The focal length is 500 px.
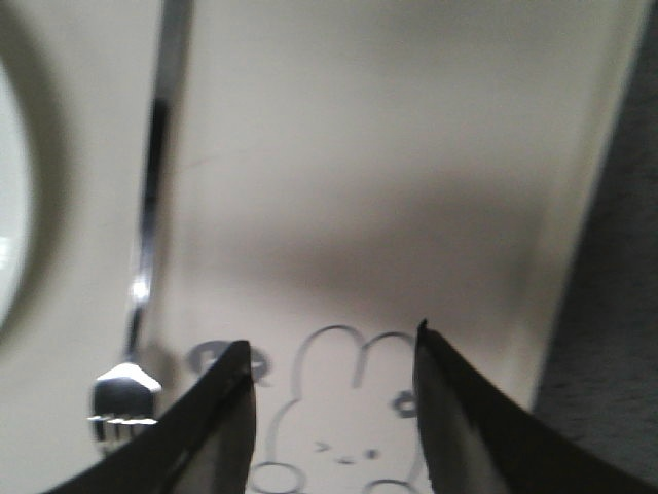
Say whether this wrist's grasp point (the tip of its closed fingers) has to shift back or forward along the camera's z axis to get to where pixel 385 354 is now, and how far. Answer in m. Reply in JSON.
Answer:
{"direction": "forward", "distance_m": 0.077}

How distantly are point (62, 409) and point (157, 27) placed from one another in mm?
146

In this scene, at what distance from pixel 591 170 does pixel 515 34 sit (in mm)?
55

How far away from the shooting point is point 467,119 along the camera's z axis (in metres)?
0.181

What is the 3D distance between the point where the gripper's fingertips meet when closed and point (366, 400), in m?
0.086

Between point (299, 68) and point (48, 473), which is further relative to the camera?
point (48, 473)

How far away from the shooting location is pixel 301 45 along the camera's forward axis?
17.8 cm

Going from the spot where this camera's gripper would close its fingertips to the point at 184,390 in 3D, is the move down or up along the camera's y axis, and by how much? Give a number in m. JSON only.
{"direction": "down", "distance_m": 0.028}

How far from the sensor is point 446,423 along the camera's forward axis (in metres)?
0.089

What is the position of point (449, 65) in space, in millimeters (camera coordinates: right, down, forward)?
(43, -59, 178)

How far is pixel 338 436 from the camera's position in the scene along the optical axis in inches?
7.77

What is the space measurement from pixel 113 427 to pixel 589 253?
18.3 centimetres

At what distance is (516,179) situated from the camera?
7.22 inches

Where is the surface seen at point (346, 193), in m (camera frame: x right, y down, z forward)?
(0.008, -0.015, 0.185)

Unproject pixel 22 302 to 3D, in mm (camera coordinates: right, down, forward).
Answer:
(-112, 25, 189)

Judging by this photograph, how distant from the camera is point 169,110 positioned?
181 mm

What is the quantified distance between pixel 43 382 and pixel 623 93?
0.238 meters

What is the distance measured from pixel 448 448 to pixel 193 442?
0.142ft

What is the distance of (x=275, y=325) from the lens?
0.629 feet

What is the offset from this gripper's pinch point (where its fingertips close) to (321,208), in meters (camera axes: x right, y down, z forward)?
(-0.005, -0.042, 0.069)

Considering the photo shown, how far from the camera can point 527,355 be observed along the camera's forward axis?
0.193m

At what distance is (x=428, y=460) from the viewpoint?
4.06 inches

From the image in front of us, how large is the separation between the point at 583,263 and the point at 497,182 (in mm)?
45
